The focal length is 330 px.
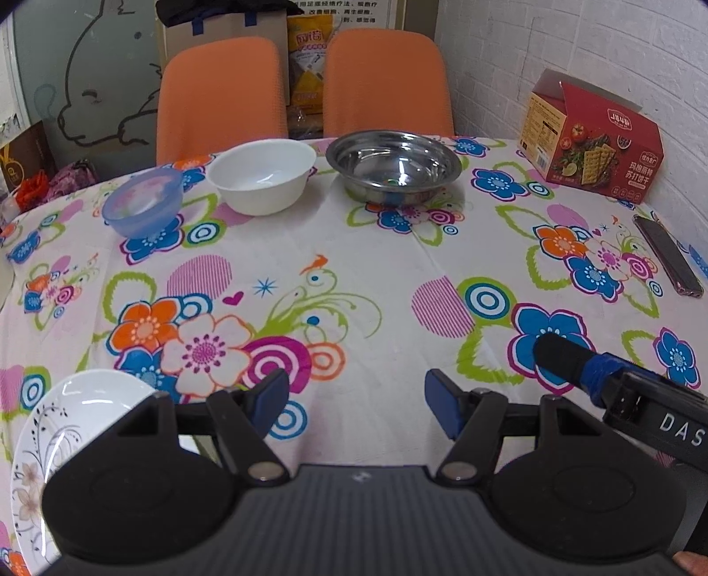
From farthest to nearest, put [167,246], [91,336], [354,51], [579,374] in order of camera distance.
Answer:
[354,51] > [167,246] > [91,336] > [579,374]

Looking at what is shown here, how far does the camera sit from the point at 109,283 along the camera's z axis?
0.254m

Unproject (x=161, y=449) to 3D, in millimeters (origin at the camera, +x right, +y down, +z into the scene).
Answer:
(-48, 36, 61)

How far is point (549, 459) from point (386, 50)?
0.978 m

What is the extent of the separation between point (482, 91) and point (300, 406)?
1069mm

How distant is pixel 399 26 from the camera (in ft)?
3.281

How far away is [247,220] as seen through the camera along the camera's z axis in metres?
0.318

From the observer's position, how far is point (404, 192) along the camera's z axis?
0.309 meters

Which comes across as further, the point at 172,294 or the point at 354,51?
the point at 354,51

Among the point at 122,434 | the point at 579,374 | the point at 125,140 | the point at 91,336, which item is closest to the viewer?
the point at 122,434

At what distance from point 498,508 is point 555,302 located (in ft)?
0.874

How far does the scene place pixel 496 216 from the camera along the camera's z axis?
346 mm

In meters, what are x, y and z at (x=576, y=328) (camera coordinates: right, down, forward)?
(0.186, 0.030, 0.247)

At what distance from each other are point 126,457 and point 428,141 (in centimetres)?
39.9

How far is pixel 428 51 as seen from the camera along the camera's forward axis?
751 mm

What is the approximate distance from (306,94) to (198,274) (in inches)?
40.49

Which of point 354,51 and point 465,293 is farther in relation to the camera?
point 354,51

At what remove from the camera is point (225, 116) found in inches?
27.72

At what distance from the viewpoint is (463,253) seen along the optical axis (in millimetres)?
300

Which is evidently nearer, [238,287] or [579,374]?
[579,374]

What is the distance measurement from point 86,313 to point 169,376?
0.433 ft

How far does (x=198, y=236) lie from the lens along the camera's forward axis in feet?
0.985

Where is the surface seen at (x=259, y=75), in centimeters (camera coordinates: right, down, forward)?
(-26.5, -54.9, 66.1)
